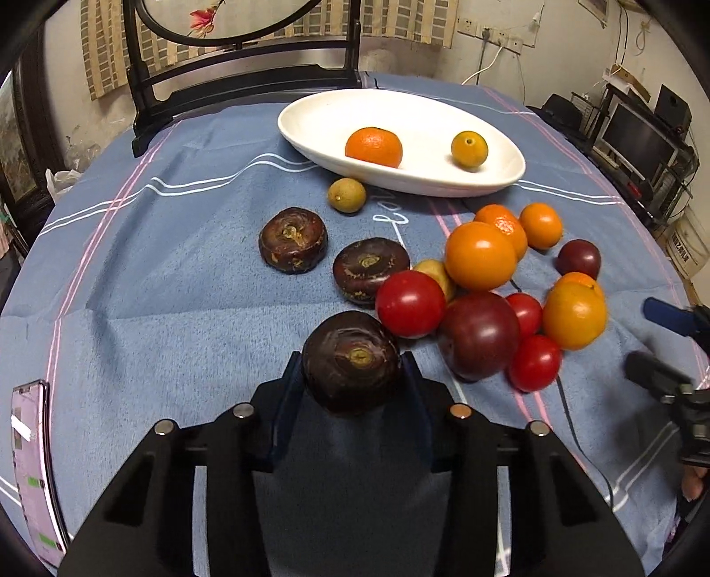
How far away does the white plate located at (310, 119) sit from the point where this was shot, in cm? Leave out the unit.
25.9
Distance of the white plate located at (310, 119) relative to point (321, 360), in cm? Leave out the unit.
26.9
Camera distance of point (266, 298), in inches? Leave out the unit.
5.8
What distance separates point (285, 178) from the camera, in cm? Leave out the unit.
20.7
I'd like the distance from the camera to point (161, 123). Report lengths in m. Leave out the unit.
0.307
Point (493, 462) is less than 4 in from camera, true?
yes
